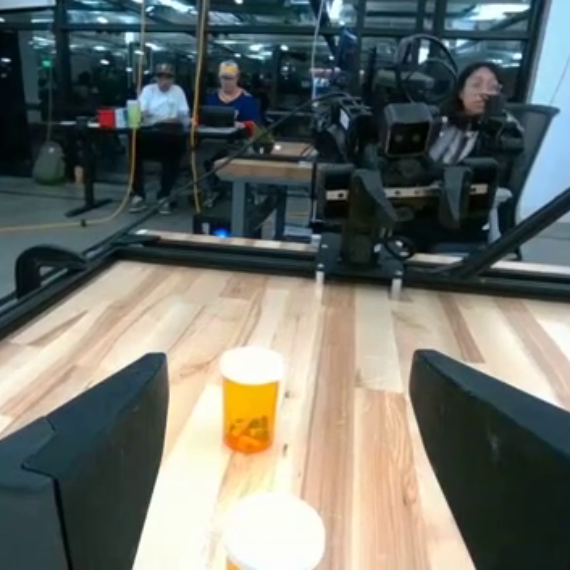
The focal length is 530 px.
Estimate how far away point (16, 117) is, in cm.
427.5
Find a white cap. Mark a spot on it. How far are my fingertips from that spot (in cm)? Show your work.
Where the fingertips would meet: pixel (296, 376), depth ≈ 11.0 cm
White cap: pixel (273, 532), depth ≈ 22.9 cm
Ahead = object depth − fingertip depth = 22.9 − 11.0 = 11.9 cm
Right of the fingertips ≈ 0.1 cm
Down from the fingertips ≈ 9.0 cm
Distance = √(ahead² + right² + down²) = √(11.9² + 0.1² + 9.0²) = 14.9 cm
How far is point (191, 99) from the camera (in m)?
3.800
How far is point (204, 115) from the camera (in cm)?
351.6
